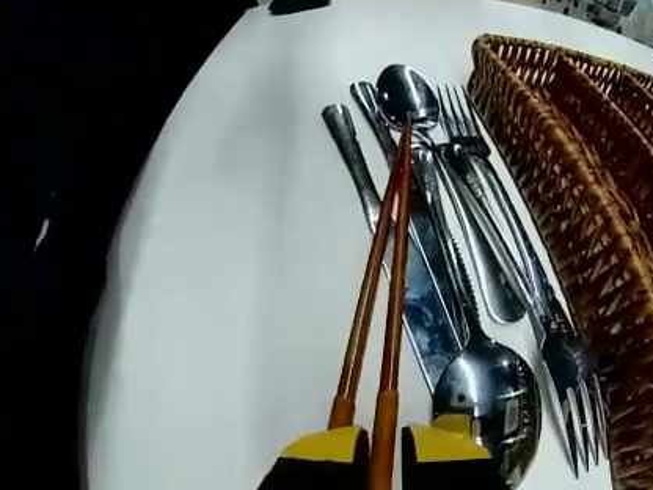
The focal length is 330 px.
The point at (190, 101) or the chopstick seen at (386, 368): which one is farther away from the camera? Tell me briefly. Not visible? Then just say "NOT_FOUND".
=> The point at (190, 101) lies farther out.
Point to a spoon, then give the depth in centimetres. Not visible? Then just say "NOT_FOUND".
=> (488, 385), 10.8 cm
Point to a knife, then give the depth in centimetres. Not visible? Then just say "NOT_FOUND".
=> (410, 289), 14.7 cm
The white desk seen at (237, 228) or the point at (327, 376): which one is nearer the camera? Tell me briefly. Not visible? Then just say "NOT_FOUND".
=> The point at (327, 376) is the nearer one.
